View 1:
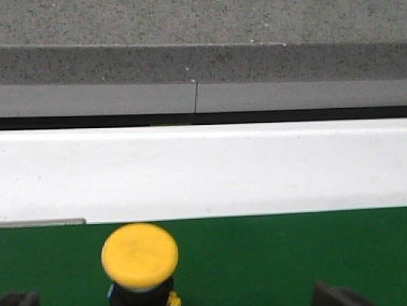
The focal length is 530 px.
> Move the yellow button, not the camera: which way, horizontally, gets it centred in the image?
Right
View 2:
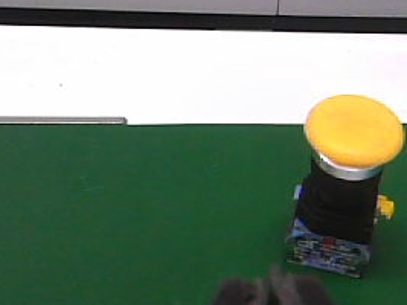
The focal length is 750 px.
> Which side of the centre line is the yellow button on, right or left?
Right
